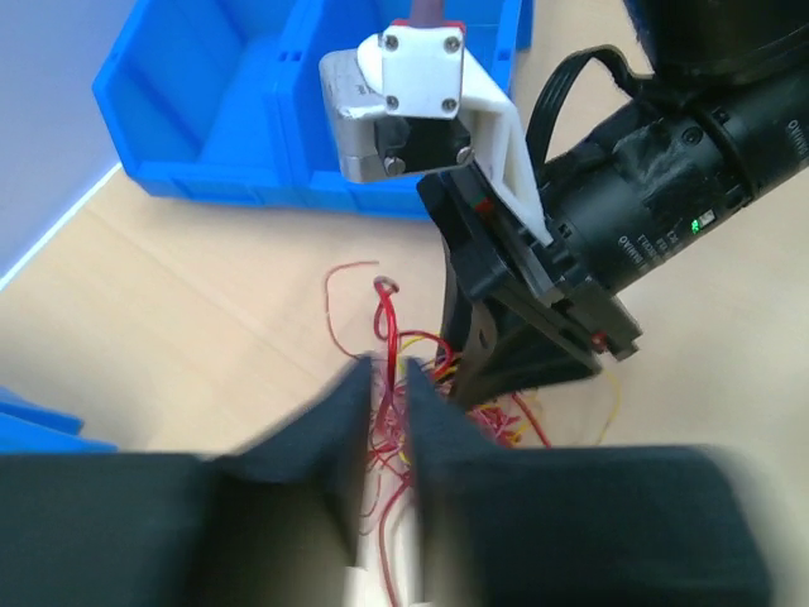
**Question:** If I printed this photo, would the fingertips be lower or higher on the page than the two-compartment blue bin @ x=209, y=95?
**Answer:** Lower

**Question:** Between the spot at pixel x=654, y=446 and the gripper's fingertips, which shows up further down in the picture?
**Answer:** The spot at pixel x=654, y=446

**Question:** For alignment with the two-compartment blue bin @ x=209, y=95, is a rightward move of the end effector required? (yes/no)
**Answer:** No

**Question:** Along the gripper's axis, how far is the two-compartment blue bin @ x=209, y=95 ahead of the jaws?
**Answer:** Approx. 368 millimeters

